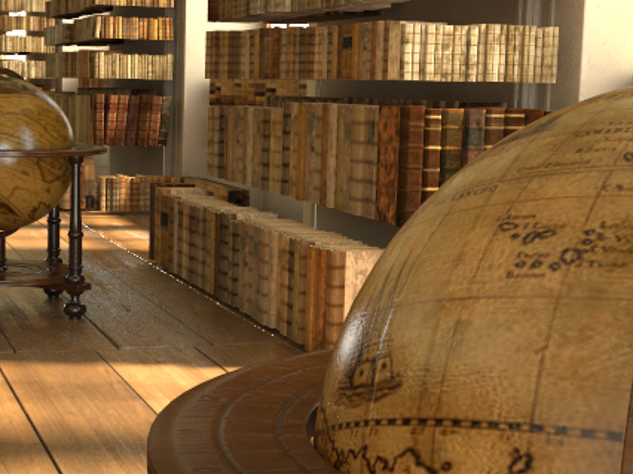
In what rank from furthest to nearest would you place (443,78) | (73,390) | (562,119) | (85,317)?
(85,317) > (443,78) > (73,390) > (562,119)

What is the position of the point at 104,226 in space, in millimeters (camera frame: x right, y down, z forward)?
(-2037, -99, 12578)

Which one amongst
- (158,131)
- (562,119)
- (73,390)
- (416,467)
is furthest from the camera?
(158,131)

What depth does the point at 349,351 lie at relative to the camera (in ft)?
4.56

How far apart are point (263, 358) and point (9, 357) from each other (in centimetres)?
127

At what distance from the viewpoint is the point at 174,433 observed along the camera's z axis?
4.71 ft

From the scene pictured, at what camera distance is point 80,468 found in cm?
463

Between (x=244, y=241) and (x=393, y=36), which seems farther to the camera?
(x=244, y=241)

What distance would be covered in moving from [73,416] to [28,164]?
2405 millimetres

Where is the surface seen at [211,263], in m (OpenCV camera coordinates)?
(-0.67, 0.17, 8.41)

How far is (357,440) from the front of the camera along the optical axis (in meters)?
1.31

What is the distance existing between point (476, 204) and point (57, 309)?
6.80 m

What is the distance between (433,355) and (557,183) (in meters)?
0.20

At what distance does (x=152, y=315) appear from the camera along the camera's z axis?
25.5 feet

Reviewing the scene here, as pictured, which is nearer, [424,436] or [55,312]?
[424,436]

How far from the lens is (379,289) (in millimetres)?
1393

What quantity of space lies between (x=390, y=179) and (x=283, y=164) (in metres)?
1.72

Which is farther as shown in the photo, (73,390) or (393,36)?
(393,36)

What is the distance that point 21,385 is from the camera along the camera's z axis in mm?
5869

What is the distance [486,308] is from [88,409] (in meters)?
4.45

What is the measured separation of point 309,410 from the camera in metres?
1.56

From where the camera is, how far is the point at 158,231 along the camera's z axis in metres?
9.80

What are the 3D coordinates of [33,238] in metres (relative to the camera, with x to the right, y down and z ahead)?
(-2.48, 0.01, 11.41)
